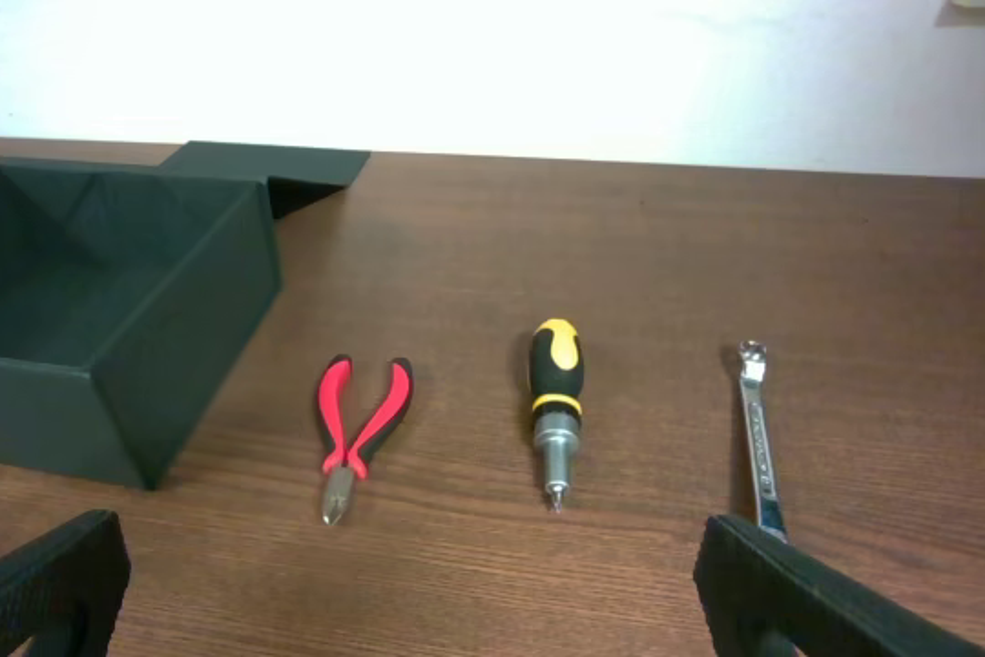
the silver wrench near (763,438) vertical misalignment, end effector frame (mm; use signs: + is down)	108
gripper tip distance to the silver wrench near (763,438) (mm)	279
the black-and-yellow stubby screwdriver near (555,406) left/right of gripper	right
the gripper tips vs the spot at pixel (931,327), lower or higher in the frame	lower
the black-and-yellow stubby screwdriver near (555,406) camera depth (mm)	298
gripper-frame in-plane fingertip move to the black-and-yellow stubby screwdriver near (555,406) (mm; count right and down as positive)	72, 89
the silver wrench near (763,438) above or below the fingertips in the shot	above
